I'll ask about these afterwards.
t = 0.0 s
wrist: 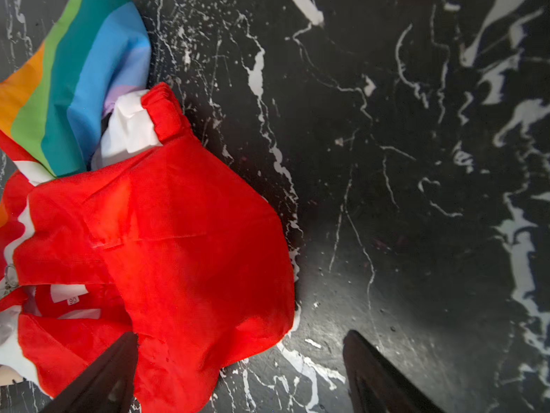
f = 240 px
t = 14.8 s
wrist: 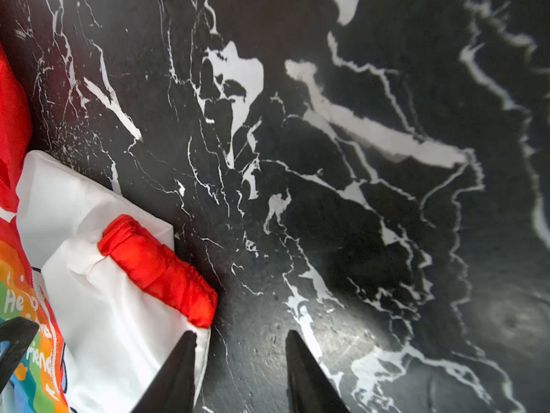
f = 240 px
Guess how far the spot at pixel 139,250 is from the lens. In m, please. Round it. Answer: The spot at pixel 139,250 sits 0.12 meters from the camera.
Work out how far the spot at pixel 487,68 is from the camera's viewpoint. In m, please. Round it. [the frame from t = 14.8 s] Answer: The camera is separated from the spot at pixel 487,68 by 0.08 meters.
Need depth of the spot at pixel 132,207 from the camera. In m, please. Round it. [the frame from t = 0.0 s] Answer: The camera is separated from the spot at pixel 132,207 by 0.13 meters.
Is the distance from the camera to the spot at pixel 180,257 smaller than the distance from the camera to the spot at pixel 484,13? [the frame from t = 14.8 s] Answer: Nope.
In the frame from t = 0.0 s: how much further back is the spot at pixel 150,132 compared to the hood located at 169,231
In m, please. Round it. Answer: Depth-wise, the spot at pixel 150,132 exceeds the hood located at 169,231 by 0.03 meters.
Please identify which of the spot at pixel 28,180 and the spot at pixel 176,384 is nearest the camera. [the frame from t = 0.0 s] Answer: Of the spot at pixel 28,180 and the spot at pixel 176,384, nearest the camera position is the spot at pixel 176,384.
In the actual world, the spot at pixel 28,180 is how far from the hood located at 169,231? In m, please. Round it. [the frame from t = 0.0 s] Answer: The estimated distance from the hood located at 169,231 to the spot at pixel 28,180 is 0.19 meters.
